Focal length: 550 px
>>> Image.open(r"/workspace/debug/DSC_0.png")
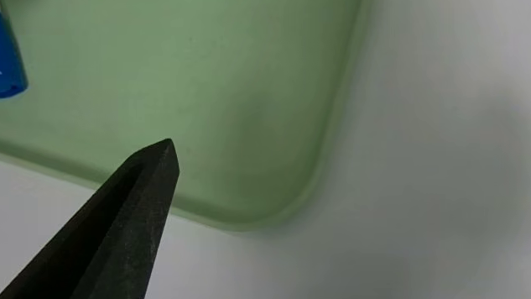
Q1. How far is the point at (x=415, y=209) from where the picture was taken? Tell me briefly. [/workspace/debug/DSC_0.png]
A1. It's roughly 20.2cm from the lens.

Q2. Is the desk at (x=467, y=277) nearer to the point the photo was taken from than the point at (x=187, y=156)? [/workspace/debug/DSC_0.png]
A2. Yes

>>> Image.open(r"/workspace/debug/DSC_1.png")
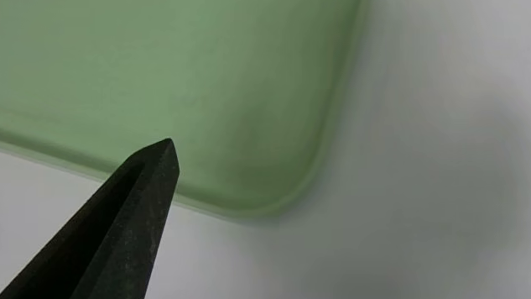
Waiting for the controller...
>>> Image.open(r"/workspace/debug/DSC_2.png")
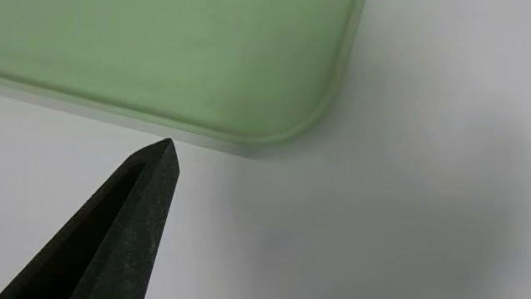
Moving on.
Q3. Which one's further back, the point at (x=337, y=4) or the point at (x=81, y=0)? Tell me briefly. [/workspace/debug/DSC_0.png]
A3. I think the point at (x=81, y=0).

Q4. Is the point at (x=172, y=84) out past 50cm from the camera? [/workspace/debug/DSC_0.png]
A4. No

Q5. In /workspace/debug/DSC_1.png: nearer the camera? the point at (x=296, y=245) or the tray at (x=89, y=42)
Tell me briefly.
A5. Should be the point at (x=296, y=245).

